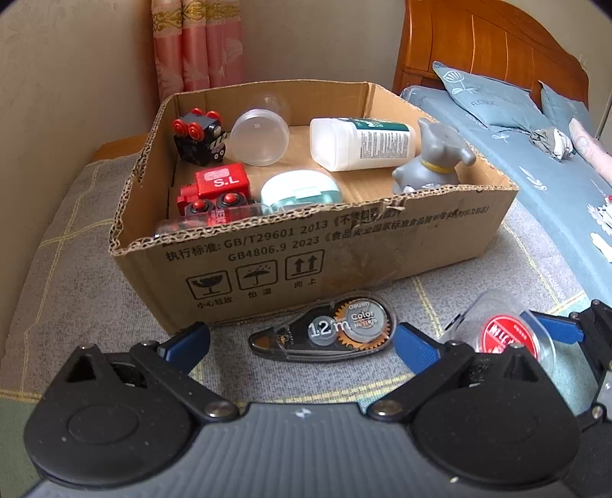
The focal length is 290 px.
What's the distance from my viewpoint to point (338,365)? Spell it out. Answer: one hundred fifty-seven millimetres
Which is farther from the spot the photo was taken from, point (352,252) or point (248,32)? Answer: point (248,32)
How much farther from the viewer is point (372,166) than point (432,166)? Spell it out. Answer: fifty-two millimetres
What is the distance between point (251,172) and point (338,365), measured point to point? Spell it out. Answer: one hundred eighty-three millimetres
